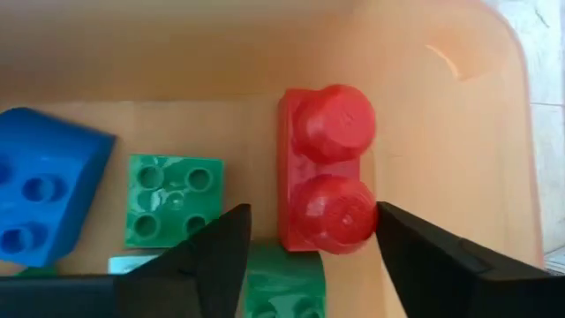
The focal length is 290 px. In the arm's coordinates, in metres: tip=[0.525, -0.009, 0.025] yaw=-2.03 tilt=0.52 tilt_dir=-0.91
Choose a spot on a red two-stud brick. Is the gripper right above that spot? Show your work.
Red two-stud brick: at (326, 168)
Going straight down, the gripper lands at: (311, 212)
Error right in the image ≈ 0.003 m
Error up in the image ≈ 0.016 m
Image right, in the arm's axes = (cos(yaw), sin(yaw)) = (cos(-2.03), sin(-2.03)) = (-0.443, -0.896)
Image up, in the arm's axes = (-sin(yaw), cos(yaw)) = (0.896, -0.443)
Move = error right * image right + error up * image up = 0.003 * (-0.443, -0.896) + 0.016 * (0.896, -0.443) = (0.013, -0.010) m
Goal = tip + move = (0.525, -0.009) + (0.013, -0.010) = (0.538, -0.019) m
Length of the move = sqrt(0.013^2 + (-0.010)^2) = 0.016 m
Lined up (within 0.02 m)? 0.016 < 0.02, so yes
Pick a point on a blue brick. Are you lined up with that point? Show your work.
Blue brick: at (44, 185)
Going straight down, the gripper lands at: (311, 212)
Error right in the image ≈ -0.089 m
Error up in the image ≈ 0.010 m
Image right, in the arm's axes = (cos(yaw), sin(yaw)) = (cos(-2.03), sin(-2.03)) = (-0.443, -0.896)
Image up, in the arm's axes = (-sin(yaw), cos(yaw)) = (0.896, -0.443)
Move = error right * image right + error up * image up = -0.089 * (-0.443, -0.896) + 0.010 * (0.896, -0.443) = (0.048, 0.075) m
Goal = tip + move = (0.525, -0.009) + (0.048, 0.075) = (0.573, 0.066) m
Length of the move = sqrt(0.048^2 + 0.075^2) = 0.089 m
Lined up (within 0.02 m)? 0.089 >= 0.02, so no
